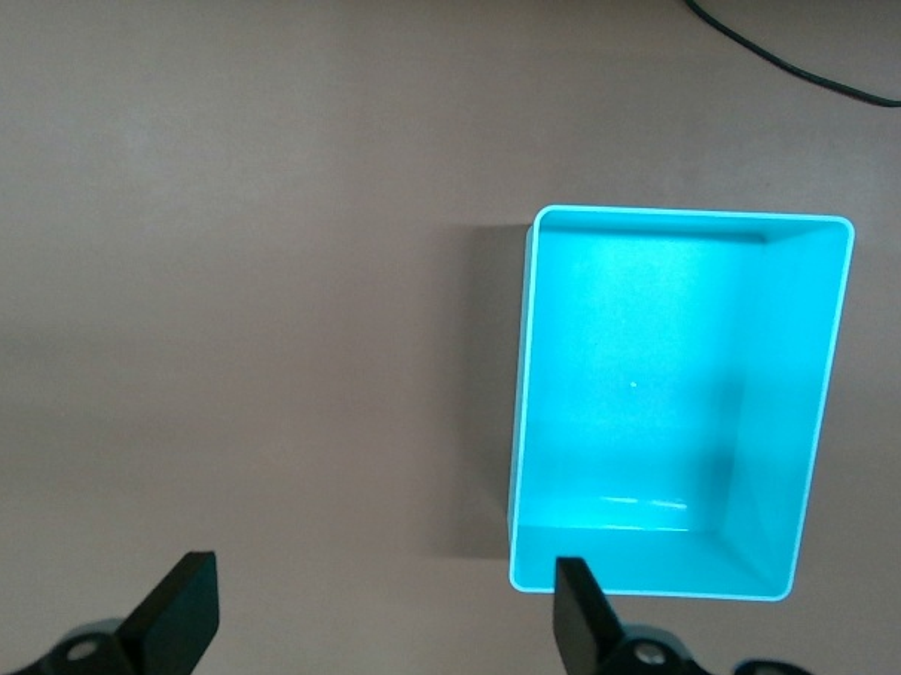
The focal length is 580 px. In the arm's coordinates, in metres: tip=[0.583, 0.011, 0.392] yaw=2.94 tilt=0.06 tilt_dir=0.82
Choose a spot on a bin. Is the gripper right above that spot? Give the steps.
Bin: pixel (522, 387)
Where the gripper would land: (425, 353)
Offset right in the image ≈ 0.081 m
Offset up in the image ≈ -0.015 m
Image right, in the arm's axes = (cos(yaw), sin(yaw)) = (cos(2.94), sin(2.94)) = (-0.980, 0.200)
Image up, in the arm's axes = (-sin(yaw), cos(yaw)) = (-0.200, -0.980)
Move = offset right * image right + offset up * image up = 0.081 * (-0.980, 0.200) + (-0.015) * (-0.200, -0.980) = (-0.076, 0.031) m
New position = tip + move = (0.583, 0.011) + (-0.076, 0.031) = (0.507, 0.042) m
Length of the move = sqrt((-0.076)^2 + 0.031^2) = 0.082 m
Lined up (within 0.02 m)? 0.082 >= 0.02, so no
